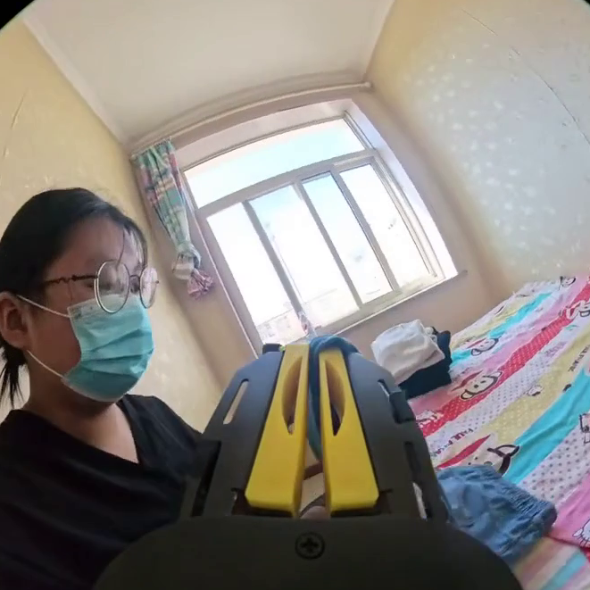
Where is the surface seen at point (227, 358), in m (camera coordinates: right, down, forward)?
(-0.473, 0.420, 1.655)

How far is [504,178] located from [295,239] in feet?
5.26

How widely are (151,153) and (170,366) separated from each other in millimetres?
1648

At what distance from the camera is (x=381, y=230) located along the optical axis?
6.703 feet

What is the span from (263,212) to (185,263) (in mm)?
770

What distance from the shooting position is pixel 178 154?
1.96 m

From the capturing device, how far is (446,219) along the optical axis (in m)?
1.85

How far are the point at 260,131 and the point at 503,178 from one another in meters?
2.00

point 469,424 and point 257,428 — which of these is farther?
point 469,424

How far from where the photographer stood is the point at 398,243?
2032 mm

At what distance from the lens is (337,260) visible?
1.95 meters

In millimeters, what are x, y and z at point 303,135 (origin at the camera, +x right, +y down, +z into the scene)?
(62, -1533, 2200)

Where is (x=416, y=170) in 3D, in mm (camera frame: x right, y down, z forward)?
(1004, -1119, 1930)

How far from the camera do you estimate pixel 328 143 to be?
2194 millimetres

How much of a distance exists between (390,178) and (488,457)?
2265 millimetres

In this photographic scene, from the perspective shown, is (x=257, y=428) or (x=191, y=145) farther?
(x=191, y=145)

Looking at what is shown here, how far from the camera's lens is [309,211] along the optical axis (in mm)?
2032

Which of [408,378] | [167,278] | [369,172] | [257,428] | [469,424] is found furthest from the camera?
[369,172]

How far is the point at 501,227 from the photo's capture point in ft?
4.79

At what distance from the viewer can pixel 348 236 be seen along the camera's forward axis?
6.586ft

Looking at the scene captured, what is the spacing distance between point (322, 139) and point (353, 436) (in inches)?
103.73

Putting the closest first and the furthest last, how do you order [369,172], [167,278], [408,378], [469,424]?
1. [469,424]
2. [408,378]
3. [167,278]
4. [369,172]

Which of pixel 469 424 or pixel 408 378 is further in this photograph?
pixel 408 378
